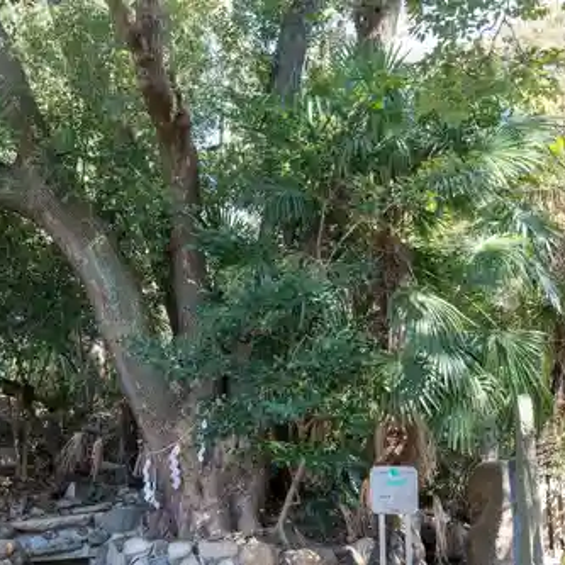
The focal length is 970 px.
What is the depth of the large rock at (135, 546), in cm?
896.9
